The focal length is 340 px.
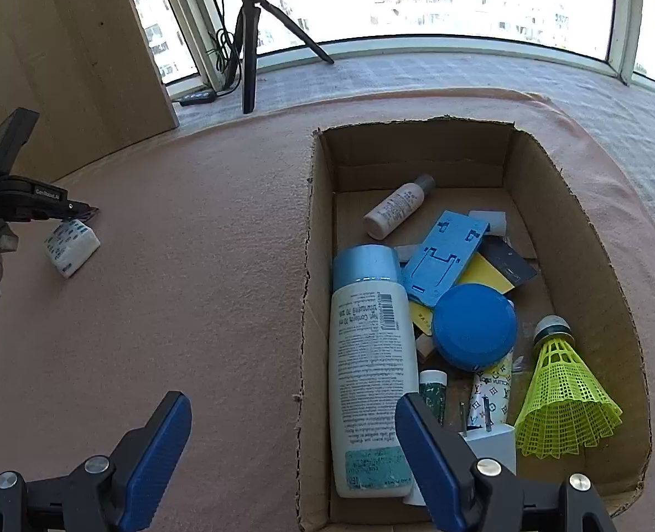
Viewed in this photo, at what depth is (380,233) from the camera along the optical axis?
0.23m

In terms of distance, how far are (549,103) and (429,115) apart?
0.669ft

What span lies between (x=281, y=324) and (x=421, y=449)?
0.15 m

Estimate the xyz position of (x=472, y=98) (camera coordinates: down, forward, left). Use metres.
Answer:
(-0.223, 0.382, -0.193)

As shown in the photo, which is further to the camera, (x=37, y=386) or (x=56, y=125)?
(x=56, y=125)

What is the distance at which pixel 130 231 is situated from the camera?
0.31 metres

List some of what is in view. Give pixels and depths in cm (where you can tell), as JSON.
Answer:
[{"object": "tissue pack", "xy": [71, 250], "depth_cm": 28.1}, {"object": "yellow shuttlecock", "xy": [563, 394], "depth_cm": 12.0}, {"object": "cardboard box", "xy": [318, 310]}, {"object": "small bottle", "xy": [397, 205], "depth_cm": 23.5}, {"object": "white bottle", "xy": [370, 365], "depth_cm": 16.2}, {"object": "blue lid", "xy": [475, 326], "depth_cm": 17.0}]

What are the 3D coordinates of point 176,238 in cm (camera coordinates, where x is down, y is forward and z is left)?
(-2.7, 28.9, 13.6)

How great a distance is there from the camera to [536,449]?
143 mm

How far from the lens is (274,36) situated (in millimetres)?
504

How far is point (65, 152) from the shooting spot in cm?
42.1

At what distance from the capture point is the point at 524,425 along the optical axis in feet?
0.47

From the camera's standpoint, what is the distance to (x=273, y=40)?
510 millimetres

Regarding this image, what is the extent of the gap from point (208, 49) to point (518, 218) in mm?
491

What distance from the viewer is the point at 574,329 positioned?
0.566ft

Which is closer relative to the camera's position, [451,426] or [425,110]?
[451,426]

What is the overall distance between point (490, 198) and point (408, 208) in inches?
3.29

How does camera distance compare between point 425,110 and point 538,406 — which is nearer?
point 538,406
